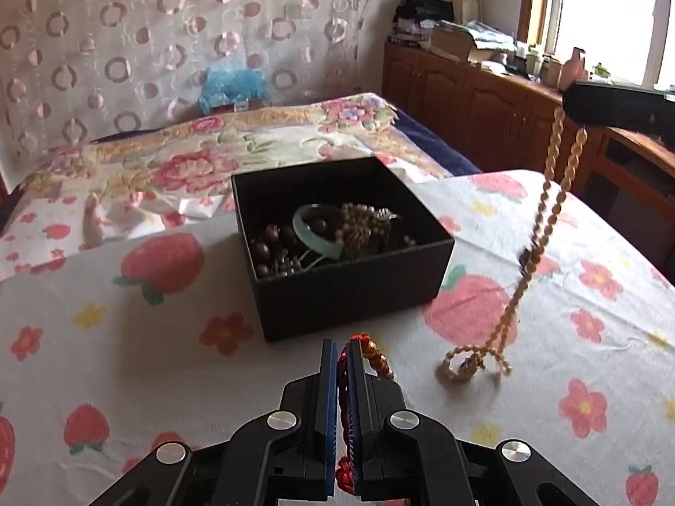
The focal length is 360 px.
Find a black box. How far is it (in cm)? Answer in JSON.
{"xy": [320, 297], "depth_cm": 20.9}
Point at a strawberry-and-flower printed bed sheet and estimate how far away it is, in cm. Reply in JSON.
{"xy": [115, 352], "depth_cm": 20.4}
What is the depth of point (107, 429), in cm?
16.3
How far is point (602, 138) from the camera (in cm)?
99.1
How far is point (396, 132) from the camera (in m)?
1.23
